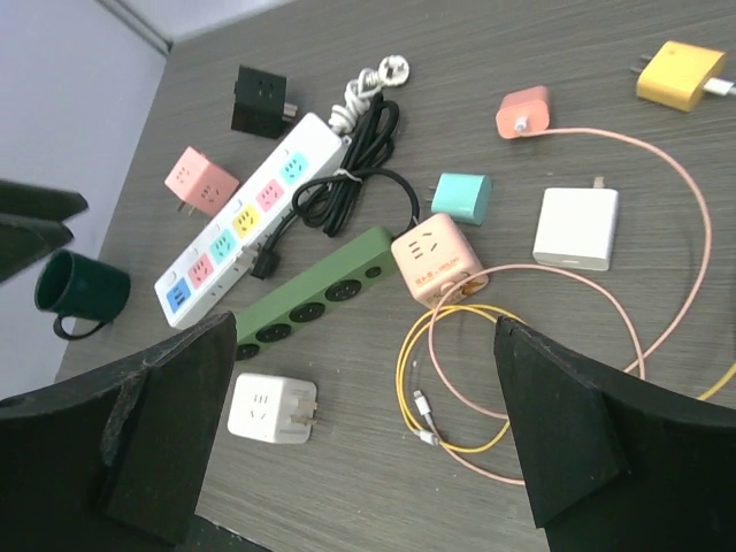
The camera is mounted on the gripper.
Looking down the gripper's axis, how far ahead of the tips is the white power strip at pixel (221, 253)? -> 277 mm.
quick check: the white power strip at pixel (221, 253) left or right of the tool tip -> Left.
